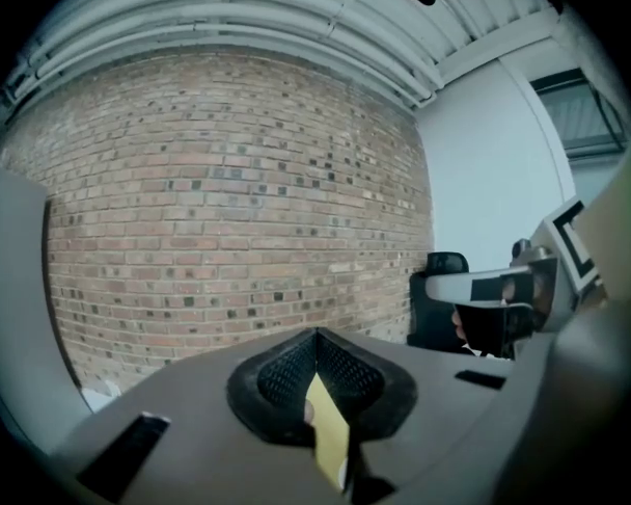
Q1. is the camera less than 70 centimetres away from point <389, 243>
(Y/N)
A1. N.

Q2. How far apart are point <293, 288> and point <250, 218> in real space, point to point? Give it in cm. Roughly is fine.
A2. About 36 centimetres.

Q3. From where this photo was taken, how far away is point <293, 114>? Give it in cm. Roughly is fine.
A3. About 66 centimetres.

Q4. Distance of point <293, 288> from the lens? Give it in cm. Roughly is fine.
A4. About 70 centimetres.

